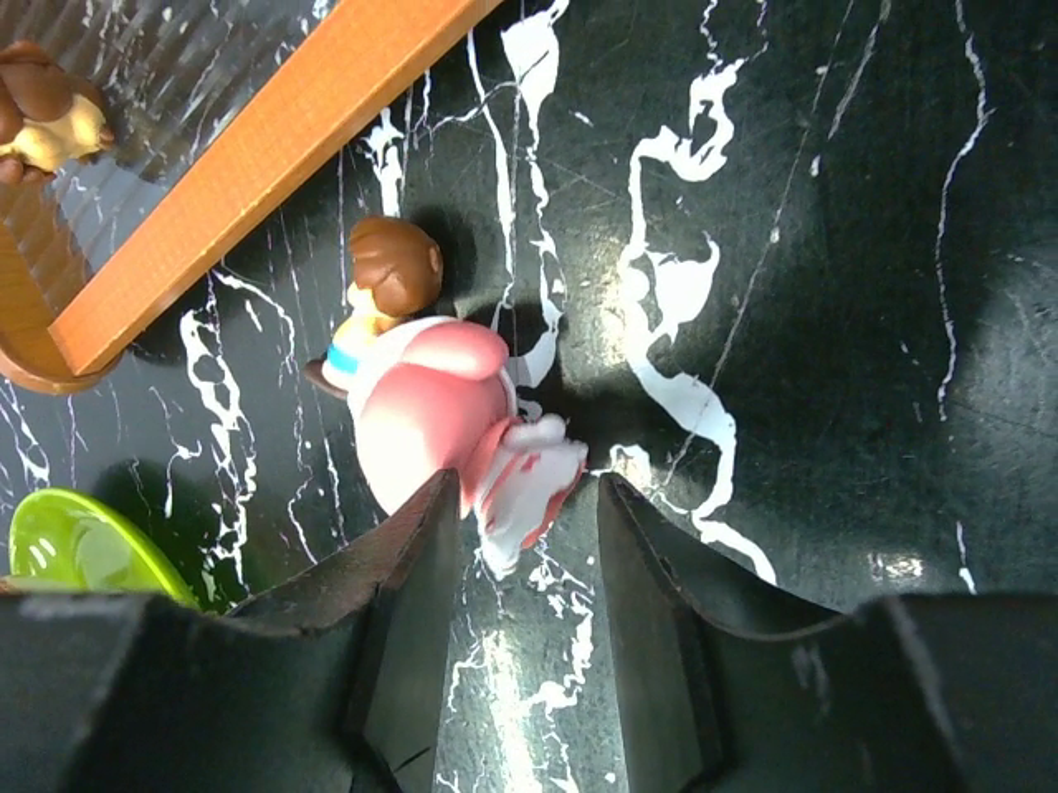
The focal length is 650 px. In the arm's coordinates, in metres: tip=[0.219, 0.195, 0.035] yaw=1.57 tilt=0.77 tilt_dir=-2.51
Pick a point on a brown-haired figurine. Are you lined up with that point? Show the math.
Brown-haired figurine: at (53, 123)
Going straight down, the gripper lands at: (532, 484)
Error right in the picture ≈ -0.132 m
Error up in the picture ≈ 0.086 m
Picture right, in the arm's axes = (cos(yaw), sin(yaw)) = (cos(1.57), sin(1.57)) = (0.001, 1.000)
Picture up, in the arm's axes = (-sin(yaw), cos(yaw)) = (-1.000, 0.001)
Move = error right × picture right + error up × picture up = -0.132 × (0.001, 1.000) + 0.086 × (-1.000, 0.001) = (-0.086, -0.132) m
Target = tip + move = (0.219, 0.195) + (-0.086, -0.132) = (0.133, 0.063) m
Distance to move = √((-0.086)² + (-0.132)²) = 0.158 m
Lined up (within 0.02 m)? 0.158 ≥ 0.02, so no
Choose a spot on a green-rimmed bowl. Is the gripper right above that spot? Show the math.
Green-rimmed bowl: at (71, 544)
Going straight down, the gripper lands at: (532, 484)
Error right in the picture ≈ -0.248 m
Error up in the picture ≈ -0.083 m
Picture right, in the arm's axes = (cos(yaw), sin(yaw)) = (cos(1.57), sin(1.57)) = (0.001, 1.000)
Picture up, in the arm's axes = (-sin(yaw), cos(yaw)) = (-1.000, 0.001)
Move = error right × picture right + error up × picture up = -0.248 × (0.001, 1.000) + (-0.083) × (-1.000, 0.001) = (0.083, -0.248) m
Target = tip + move = (0.219, 0.195) + (0.083, -0.248) = (0.302, -0.053) m
Distance to move = √(0.083² + (-0.248)²) = 0.262 m
Lined up (within 0.02 m)? 0.262 ≥ 0.02, so no
